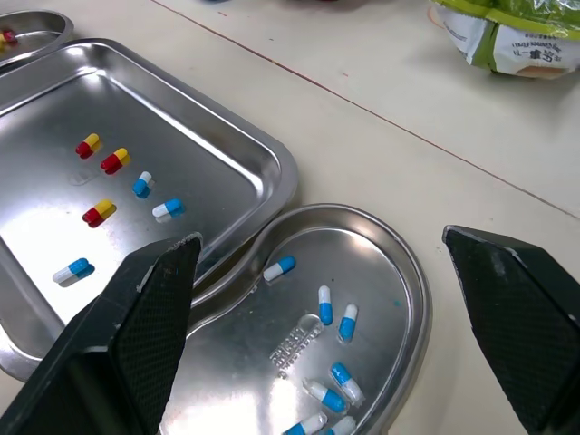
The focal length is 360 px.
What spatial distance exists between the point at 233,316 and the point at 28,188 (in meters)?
0.201

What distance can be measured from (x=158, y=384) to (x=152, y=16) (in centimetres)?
47.0

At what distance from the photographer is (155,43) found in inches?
15.20

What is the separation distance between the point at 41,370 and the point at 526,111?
14.53 inches

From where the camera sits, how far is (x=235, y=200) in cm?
26.0

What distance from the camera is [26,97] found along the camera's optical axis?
335 mm

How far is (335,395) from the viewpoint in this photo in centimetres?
17.8

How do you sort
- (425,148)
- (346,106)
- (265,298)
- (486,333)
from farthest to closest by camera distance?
(346,106)
(425,148)
(265,298)
(486,333)

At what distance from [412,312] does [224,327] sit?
107mm

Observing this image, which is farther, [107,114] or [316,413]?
[107,114]

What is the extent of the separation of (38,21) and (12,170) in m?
0.229

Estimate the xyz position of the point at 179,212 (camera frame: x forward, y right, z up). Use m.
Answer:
(0.256, -0.081, 0.004)

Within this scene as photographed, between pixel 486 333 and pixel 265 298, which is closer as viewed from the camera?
pixel 486 333

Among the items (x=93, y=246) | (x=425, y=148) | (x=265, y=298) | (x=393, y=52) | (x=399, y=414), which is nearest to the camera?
(x=399, y=414)

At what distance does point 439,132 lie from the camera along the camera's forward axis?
29.2 cm

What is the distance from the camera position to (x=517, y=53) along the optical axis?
27.3cm

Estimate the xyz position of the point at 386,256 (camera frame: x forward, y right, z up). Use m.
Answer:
(0.214, 0.058, -0.023)

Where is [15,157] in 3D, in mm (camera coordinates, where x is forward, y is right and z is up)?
(293, -232, 51)

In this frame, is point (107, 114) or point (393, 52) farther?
point (393, 52)

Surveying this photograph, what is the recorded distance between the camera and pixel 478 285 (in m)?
0.086

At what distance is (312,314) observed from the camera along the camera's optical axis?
0.209 metres

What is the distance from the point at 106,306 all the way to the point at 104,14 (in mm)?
495

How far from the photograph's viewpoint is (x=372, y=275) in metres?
0.215
